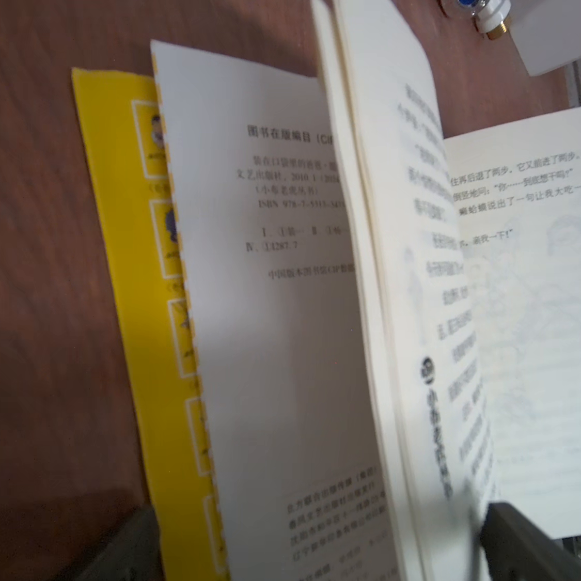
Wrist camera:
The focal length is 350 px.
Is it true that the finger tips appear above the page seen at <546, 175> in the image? no
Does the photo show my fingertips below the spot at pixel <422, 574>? no
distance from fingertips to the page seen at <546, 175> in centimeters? around 17.1 cm
